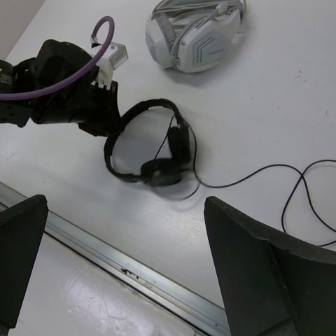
Question: Is the white-and-grey headset near (x=199, y=31) left or right of the robot hand?
Answer: right

Question: How much left-right adjustment before the fingers are lined up with the headphones near (x=148, y=143) (cm)? Round it. Don't use digits.
Answer: three centimetres right

Question: How far should I advance the hand so its fingertips are level with the white-and-grey headset near (x=199, y=31) (cm)? Round it. Don't use digits.
Answer: forty centimetres

